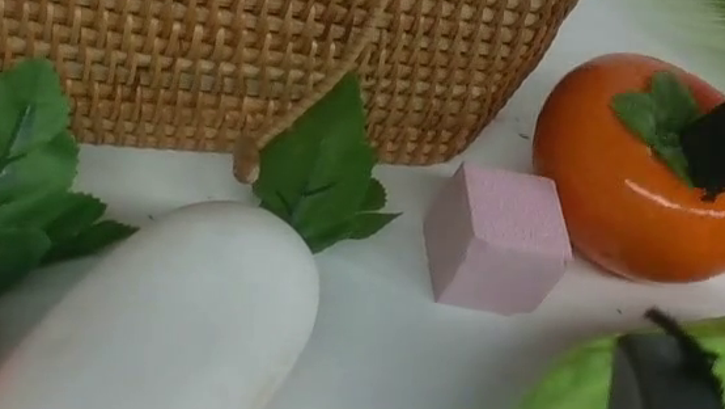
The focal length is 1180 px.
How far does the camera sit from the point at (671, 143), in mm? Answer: 396 mm.
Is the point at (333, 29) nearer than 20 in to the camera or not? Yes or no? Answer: Yes.
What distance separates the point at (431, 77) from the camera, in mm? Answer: 391 mm.
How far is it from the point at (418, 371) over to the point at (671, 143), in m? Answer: 0.11 m.
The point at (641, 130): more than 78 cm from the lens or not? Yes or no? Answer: No.
